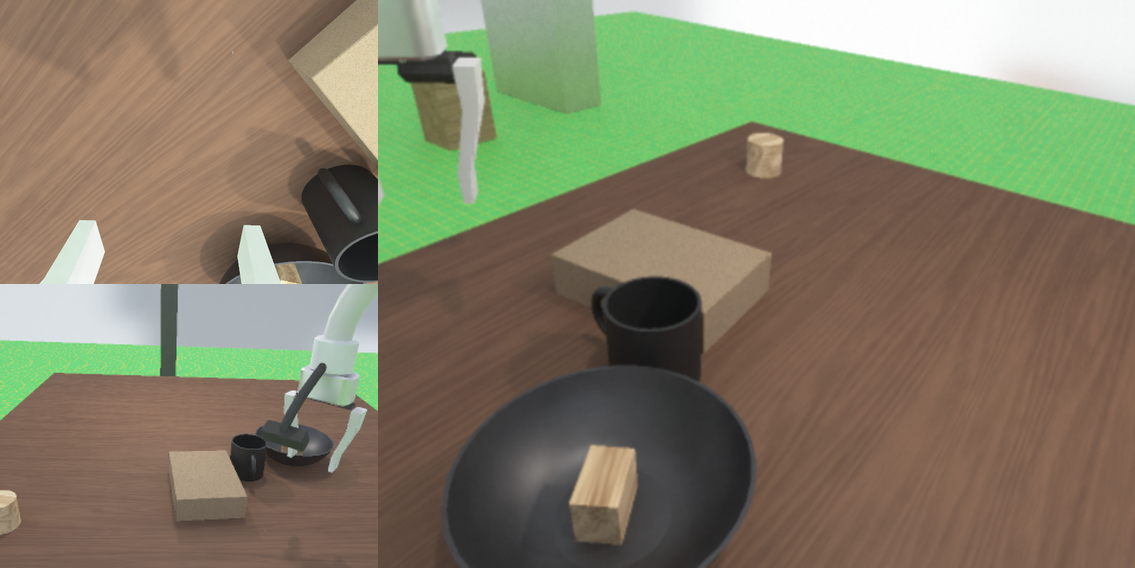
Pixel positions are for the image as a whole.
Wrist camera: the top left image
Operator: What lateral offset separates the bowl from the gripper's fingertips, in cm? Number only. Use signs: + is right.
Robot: 17.5
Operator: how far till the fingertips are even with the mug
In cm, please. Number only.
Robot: 7.1
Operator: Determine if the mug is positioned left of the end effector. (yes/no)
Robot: No.
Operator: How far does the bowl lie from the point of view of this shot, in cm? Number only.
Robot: 35.3
